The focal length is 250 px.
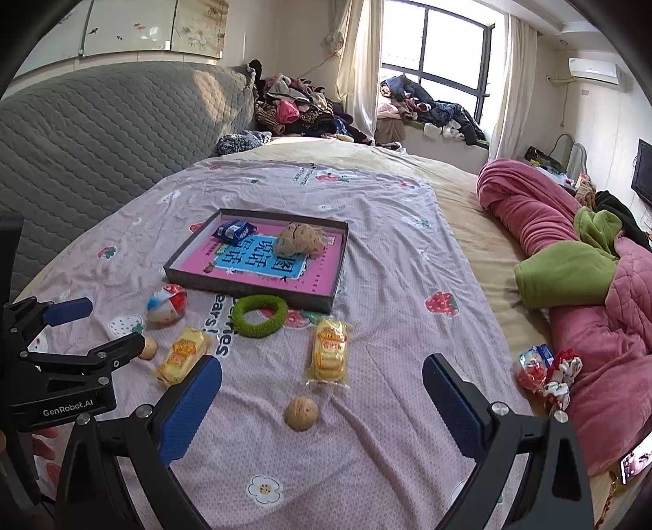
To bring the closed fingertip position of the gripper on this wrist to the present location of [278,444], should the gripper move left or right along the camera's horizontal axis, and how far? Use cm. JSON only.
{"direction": "left", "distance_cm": 4.7}

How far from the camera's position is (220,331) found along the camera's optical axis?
1.053ft

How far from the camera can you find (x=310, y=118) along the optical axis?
1.60m

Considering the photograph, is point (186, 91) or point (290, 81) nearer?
point (186, 91)

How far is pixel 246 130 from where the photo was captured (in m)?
1.42

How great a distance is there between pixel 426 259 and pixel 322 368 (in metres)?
0.35

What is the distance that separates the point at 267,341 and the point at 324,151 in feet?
3.94

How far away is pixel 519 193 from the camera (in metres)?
0.59

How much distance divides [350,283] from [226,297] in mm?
205

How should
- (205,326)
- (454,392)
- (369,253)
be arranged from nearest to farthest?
(454,392)
(205,326)
(369,253)

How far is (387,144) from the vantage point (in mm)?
2125

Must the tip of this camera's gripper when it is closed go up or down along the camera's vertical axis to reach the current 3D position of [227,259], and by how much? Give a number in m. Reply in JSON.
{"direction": "up", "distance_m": 0.084}

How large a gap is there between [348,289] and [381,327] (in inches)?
3.65

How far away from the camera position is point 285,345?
0.31m

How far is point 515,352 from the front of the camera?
12.57 inches

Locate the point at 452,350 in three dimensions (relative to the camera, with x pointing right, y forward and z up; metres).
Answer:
(0.183, 0.313, -0.093)

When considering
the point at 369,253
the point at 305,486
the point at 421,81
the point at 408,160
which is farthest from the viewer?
the point at 421,81

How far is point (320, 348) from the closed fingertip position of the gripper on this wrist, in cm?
15.3

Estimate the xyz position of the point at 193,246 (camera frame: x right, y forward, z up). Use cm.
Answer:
(-26.3, 45.2, 7.8)

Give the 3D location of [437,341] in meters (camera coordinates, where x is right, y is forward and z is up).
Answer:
(0.162, 0.325, -0.079)

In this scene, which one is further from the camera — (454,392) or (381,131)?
(381,131)

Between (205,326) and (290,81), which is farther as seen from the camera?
(290,81)

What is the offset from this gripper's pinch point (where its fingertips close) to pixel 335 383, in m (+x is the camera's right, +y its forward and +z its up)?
(0.012, 0.135, -0.073)

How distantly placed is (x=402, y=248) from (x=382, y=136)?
7.650 ft

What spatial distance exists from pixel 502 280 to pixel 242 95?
67.57 inches

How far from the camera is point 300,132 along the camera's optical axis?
5.399 ft

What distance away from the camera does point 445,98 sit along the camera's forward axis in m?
2.30
